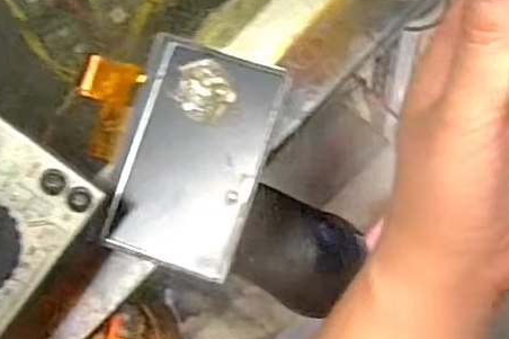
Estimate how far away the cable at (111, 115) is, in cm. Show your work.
Edges: (132, 63), (94, 159)
Real size ~ 5.0 cm
Size in pixels = sqrt((132 - 94)**2 + (159 - 63)**2) = 103 px
Focal length ~ 690 px
Distance = focal length * real size / size in pixels = 690 * 5.0 / 103 = 33.5 cm
